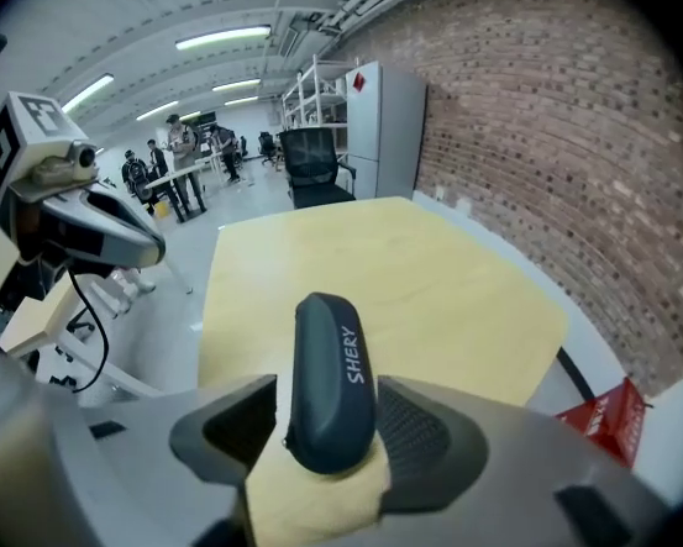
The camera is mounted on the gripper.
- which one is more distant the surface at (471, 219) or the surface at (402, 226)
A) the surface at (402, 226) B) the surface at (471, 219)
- B
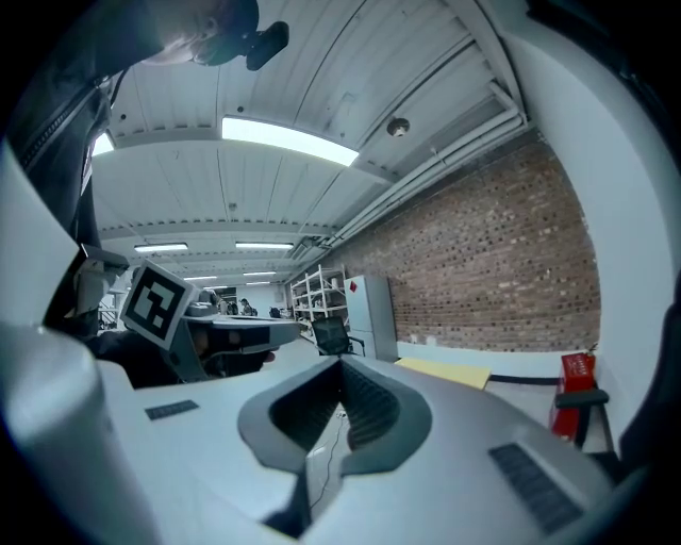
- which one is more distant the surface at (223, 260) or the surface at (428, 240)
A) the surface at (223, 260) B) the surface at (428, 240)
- A
